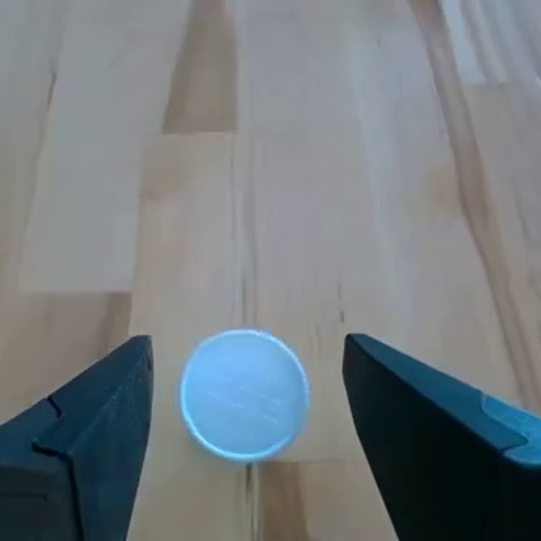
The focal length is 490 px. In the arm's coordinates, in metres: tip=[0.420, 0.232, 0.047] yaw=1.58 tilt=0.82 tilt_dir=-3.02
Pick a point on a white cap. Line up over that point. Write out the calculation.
White cap: pixel (245, 392)
Spot straight below the gripper: (257, 354)
Gap right in the image ≈ -0.003 m
Gap up in the image ≈ -0.010 m
Image right, in the arm's axes = (cos(yaw), sin(yaw)) = (cos(1.58), sin(1.58)) = (-0.009, 1.000)
Image up, in the arm's axes = (-sin(yaw), cos(yaw)) = (-1.000, -0.009)
Move = gap right × image right + gap up × image up = -0.003 × (-0.009, 1.000) + (-0.010) × (-1.000, -0.009) = (0.010, -0.003) m
Goal = tip + move = (0.420, 0.232) + (0.010, -0.003) = (0.430, 0.229) m
Length of the move = √(0.010² + (-0.003)²) = 0.010 m
Lined up already (within 0.02 m)? 0.010 < 0.02, so yes
